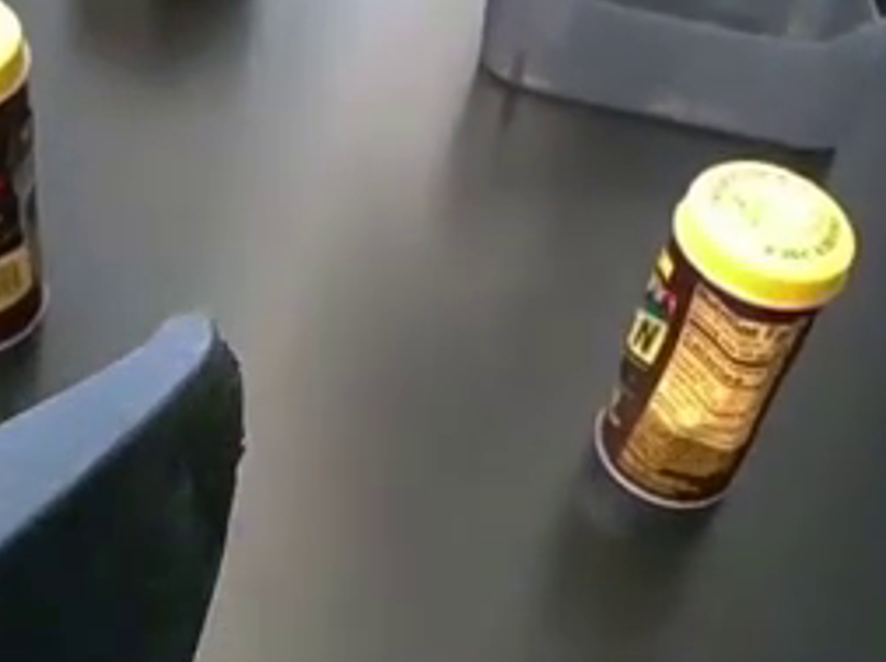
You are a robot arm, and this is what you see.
| the yellow-lidded jar @ (x=754, y=257) real width | 4.8 centimeters |
